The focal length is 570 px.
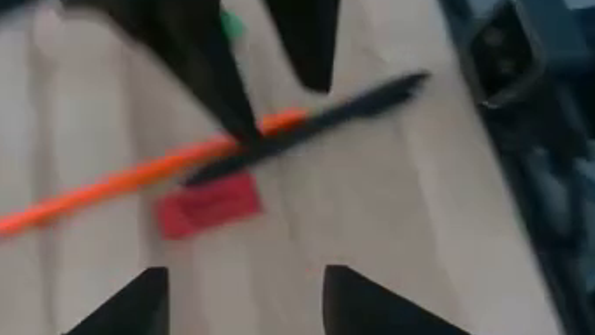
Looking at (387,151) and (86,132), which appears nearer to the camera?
(86,132)

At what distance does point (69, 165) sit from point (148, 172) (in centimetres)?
3.9

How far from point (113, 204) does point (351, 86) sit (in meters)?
0.140

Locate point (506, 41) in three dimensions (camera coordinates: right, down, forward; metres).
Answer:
(0.098, -0.060, 0.297)

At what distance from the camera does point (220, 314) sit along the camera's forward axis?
0.249 metres

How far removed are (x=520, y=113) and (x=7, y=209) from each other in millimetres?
254

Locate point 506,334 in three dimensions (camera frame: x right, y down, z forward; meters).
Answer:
(0.093, 0.077, 0.275)

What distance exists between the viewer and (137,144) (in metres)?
0.274

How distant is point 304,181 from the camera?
11.23 inches

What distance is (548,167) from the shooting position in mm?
305

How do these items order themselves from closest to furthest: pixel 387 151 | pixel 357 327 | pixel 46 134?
1. pixel 357 327
2. pixel 46 134
3. pixel 387 151

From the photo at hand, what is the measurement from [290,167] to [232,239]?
4.8cm

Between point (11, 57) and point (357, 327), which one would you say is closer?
point (357, 327)

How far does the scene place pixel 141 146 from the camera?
0.274 meters

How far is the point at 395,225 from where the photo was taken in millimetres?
286

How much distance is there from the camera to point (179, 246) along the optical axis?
0.258 metres

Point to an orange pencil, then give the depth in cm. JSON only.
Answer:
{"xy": [141, 178], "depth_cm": 26.4}

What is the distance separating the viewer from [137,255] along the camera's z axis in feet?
0.824
